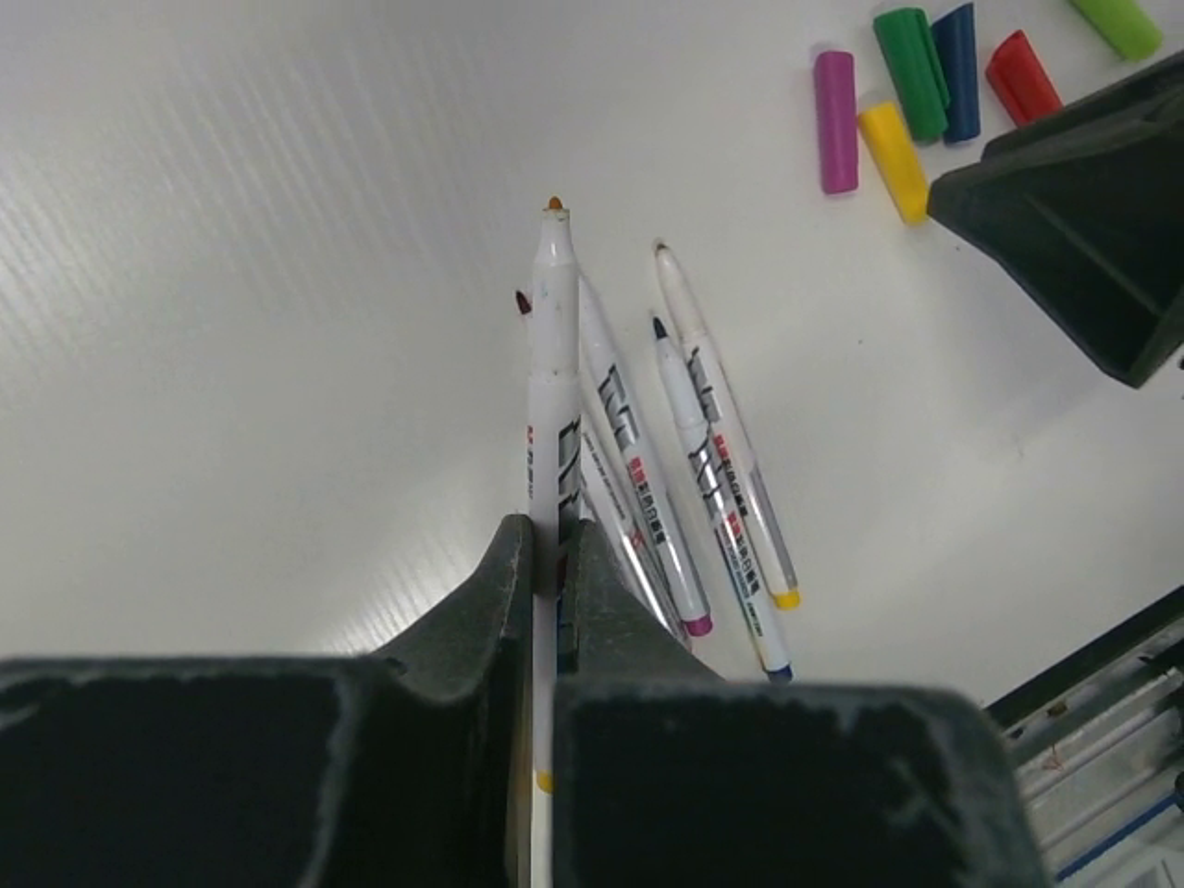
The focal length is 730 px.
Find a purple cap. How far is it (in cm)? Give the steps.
Location: (833, 65)
Edges: (833, 50), (840, 192)
Size in the image = √((840 - 833)² + (192 - 50)²) = 142 px
True size ≈ 4.3 cm
Distance = focal length · true size / size in the image = 730 · 4.3 / 142 = 22.1 cm
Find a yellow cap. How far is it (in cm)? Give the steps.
Location: (881, 124)
Edges: (873, 107), (924, 218)
Size in the image = √((924 - 873)² + (218 - 107)²) = 122 px
True size ≈ 4.1 cm
Distance = focal length · true size / size in the image = 730 · 4.1 / 122 = 24.5 cm
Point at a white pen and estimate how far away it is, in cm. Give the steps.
Location: (733, 444)
Edges: (661, 243), (791, 607)
Size in the image = √((791 - 661)² + (607 - 243)²) = 387 px
True size ≈ 13.0 cm
Distance = focal length · true size / size in the image = 730 · 13.0 / 387 = 24.5 cm
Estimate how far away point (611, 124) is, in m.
0.215
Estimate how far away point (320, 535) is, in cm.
20.8
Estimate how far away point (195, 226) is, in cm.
18.8
